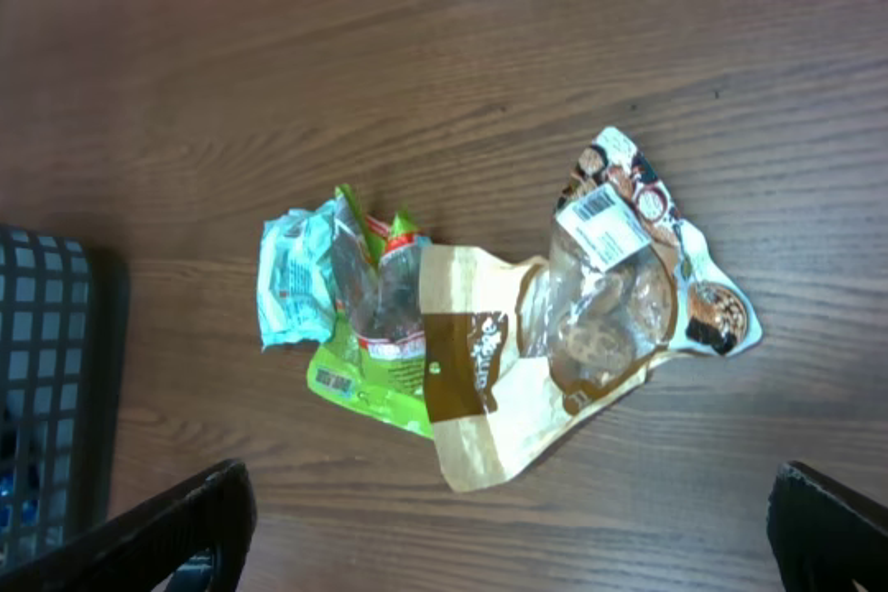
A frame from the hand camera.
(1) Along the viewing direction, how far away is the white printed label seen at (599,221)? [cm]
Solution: About 31.4 cm
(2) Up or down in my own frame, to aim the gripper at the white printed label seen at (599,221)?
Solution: Down
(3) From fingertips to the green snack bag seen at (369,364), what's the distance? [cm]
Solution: About 30.7 cm
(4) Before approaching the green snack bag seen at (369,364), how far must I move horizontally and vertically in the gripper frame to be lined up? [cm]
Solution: 10.2 cm left and 13.5 cm down
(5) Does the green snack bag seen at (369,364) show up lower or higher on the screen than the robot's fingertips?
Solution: Higher
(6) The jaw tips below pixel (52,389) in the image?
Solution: Yes
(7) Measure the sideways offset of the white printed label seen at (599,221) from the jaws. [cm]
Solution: 5.2 cm right
